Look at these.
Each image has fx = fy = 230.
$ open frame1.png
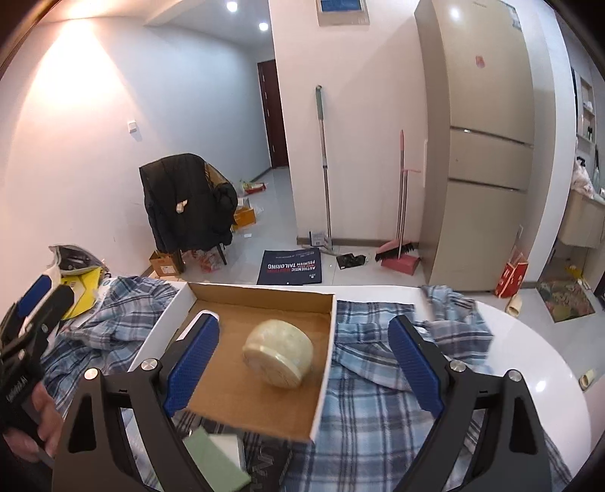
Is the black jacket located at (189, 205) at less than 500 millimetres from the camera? Nope.
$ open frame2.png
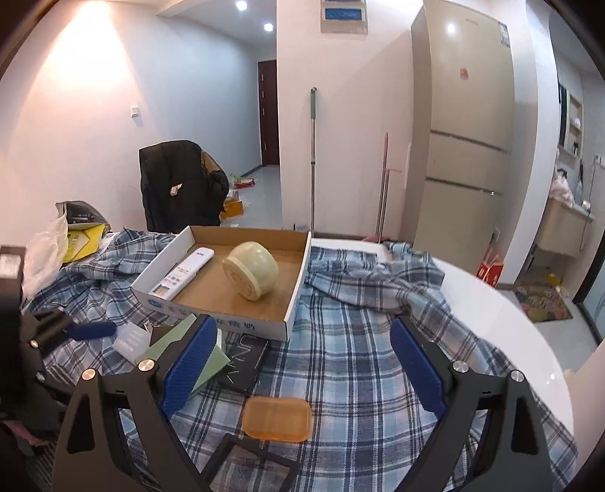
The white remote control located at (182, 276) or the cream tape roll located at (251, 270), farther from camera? The white remote control.
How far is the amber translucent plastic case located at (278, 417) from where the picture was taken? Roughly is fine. Around 175 millimetres.
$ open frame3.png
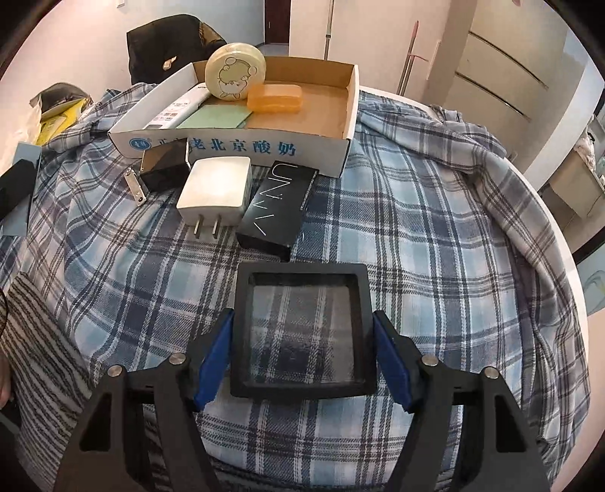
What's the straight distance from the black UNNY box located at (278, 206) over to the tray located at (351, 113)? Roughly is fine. Around 99 millimetres.
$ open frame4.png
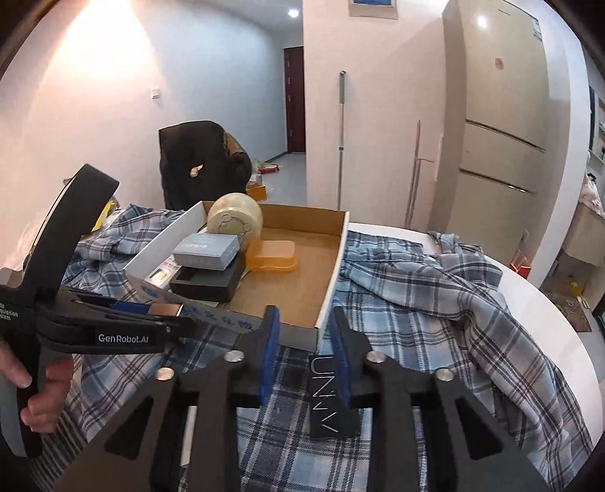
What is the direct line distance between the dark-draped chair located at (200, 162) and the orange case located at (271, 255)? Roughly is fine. Around 1325 millimetres.
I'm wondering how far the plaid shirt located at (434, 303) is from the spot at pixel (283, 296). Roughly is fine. Around 160 millimetres.
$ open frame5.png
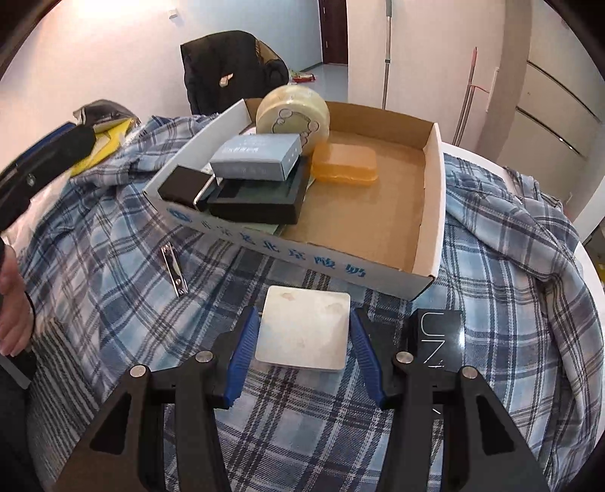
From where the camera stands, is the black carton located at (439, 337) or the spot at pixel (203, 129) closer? The black carton located at (439, 337).
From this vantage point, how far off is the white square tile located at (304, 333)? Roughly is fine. Around 119 millimetres.
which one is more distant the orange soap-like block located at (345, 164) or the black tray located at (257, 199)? The orange soap-like block.
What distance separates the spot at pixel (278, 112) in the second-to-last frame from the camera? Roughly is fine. Around 3597 millimetres.
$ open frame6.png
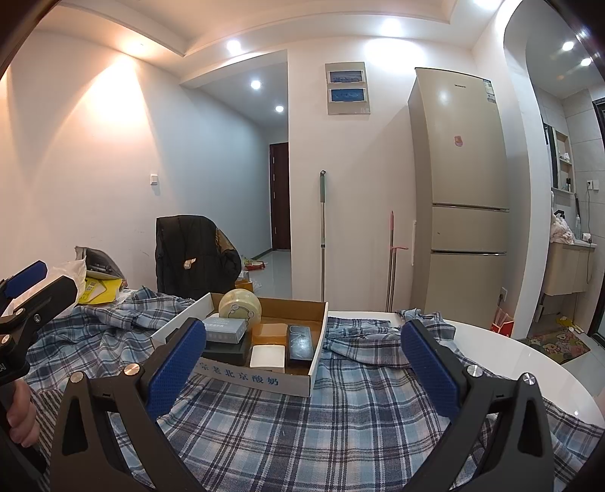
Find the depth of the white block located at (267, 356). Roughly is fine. Around 285 millimetres.
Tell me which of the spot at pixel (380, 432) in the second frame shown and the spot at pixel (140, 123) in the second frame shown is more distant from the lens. The spot at pixel (140, 123) in the second frame shown.
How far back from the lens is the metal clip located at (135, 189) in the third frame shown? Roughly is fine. Around 161 millimetres.
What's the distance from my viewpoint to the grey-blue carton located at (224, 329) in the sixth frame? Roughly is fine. Around 301 millimetres.
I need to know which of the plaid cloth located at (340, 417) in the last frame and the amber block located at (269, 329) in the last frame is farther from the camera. The amber block.
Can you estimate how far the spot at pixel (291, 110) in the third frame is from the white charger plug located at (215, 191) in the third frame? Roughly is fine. Around 144 millimetres.
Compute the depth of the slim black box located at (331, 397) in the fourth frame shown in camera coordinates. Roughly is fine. Around 139 millimetres.
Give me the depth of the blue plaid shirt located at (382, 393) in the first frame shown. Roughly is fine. Around 215 millimetres.
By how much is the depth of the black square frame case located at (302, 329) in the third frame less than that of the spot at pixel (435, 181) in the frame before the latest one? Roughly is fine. 34 millimetres.
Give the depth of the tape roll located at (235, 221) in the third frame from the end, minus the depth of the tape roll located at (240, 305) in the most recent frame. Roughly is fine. -81 millimetres.
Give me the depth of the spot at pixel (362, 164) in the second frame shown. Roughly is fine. Around 1513 millimetres.
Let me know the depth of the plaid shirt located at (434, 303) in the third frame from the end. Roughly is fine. Around 206 millimetres.
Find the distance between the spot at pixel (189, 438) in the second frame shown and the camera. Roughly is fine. Around 148 millimetres.
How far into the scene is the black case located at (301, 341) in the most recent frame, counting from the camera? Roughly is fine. Around 309 millimetres.
